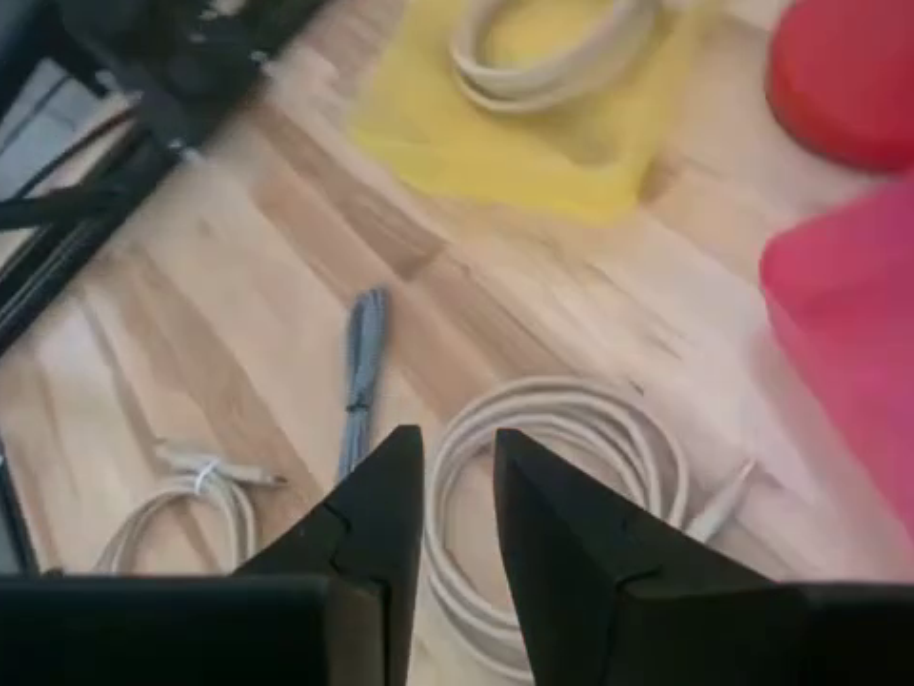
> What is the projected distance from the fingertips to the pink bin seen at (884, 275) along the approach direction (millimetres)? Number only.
201
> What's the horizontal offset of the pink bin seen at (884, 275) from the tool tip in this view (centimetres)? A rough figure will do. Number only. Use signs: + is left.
-23
